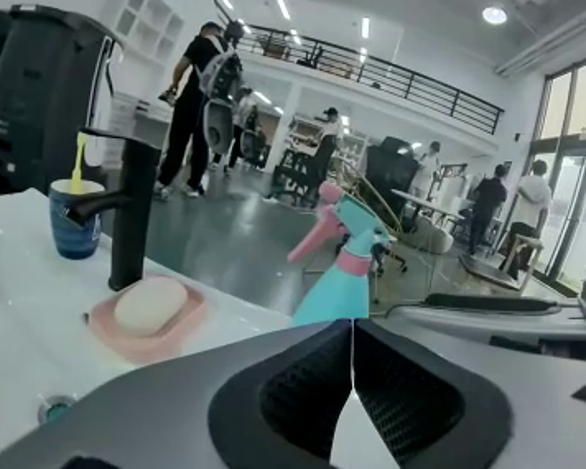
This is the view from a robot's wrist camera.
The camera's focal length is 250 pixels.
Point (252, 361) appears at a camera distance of 0.08 meters.
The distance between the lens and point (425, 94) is 4.39 meters.
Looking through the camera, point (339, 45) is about 4.84 meters away.
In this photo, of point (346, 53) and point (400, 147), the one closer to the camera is point (400, 147).
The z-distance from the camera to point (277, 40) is 5.02 meters.
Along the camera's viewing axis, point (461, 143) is 4.35 meters out.
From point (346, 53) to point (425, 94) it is 2.10 meters.
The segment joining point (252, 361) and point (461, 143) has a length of 5.95 meters.
